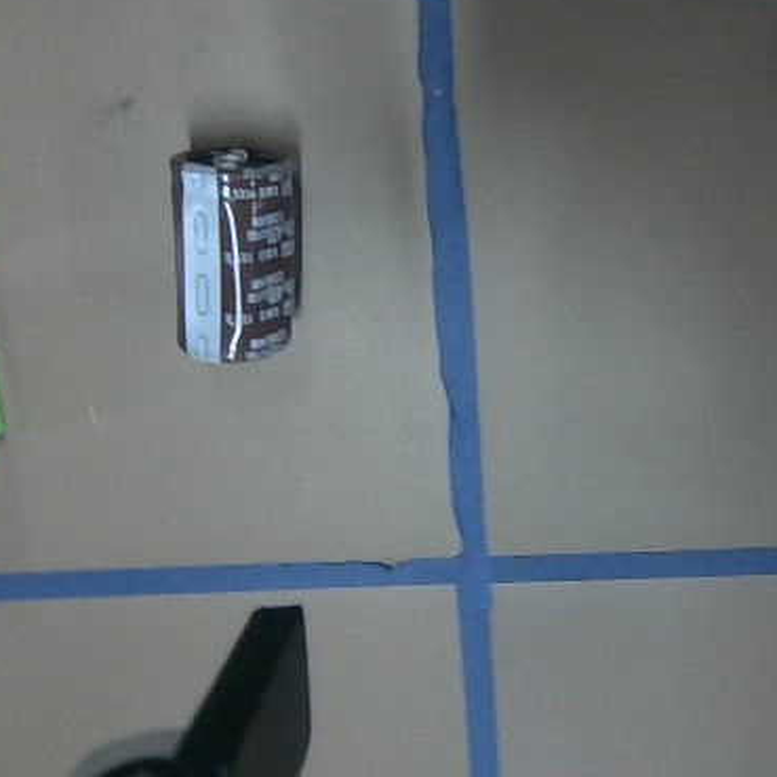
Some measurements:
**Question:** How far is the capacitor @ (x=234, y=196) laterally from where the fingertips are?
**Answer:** Estimate: 3.2 inches to the left.

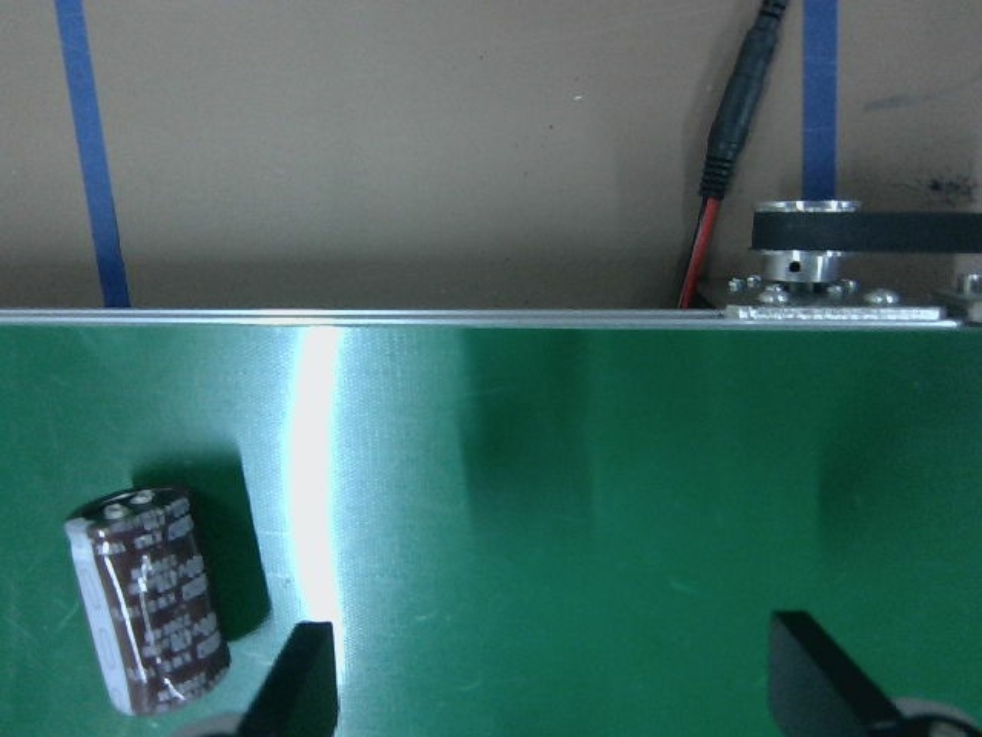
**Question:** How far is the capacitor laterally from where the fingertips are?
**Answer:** Estimate: 3.9 inches to the left.

